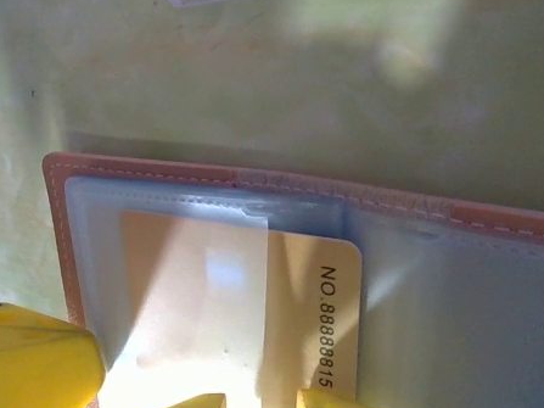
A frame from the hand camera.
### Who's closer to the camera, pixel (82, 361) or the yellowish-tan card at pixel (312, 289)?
the yellowish-tan card at pixel (312, 289)

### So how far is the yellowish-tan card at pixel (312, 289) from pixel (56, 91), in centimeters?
8.5 cm

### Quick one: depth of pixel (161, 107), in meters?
0.105 m

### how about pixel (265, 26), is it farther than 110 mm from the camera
no

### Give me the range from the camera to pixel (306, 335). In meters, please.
0.091 m

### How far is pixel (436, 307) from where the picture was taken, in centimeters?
8.0 cm

